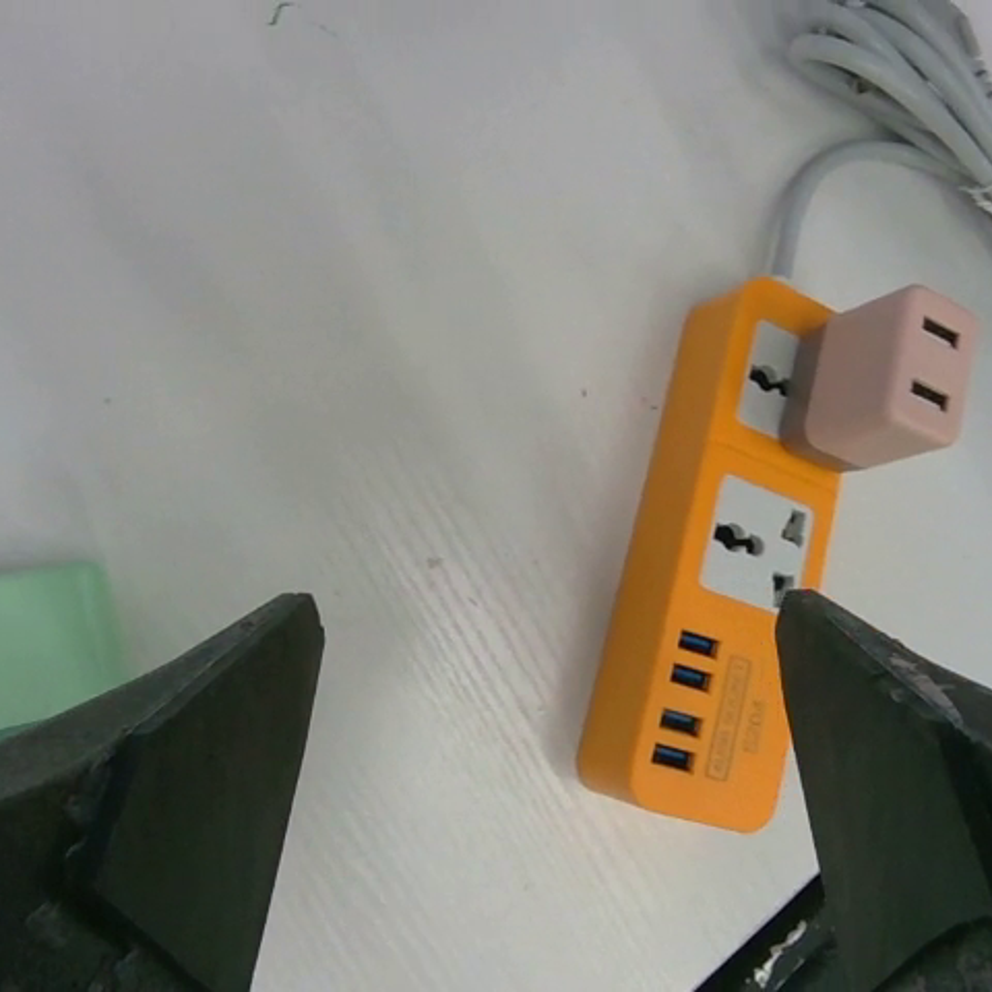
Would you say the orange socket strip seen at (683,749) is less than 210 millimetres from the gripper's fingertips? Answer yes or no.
Yes
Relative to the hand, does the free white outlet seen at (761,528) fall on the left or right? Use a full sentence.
With respect to the fingers, the free white outlet seen at (761,528) is located on the right.
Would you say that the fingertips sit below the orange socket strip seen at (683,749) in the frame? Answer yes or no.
No.
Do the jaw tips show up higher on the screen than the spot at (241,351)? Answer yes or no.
No.
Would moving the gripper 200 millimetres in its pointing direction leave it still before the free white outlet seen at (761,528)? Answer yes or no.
No
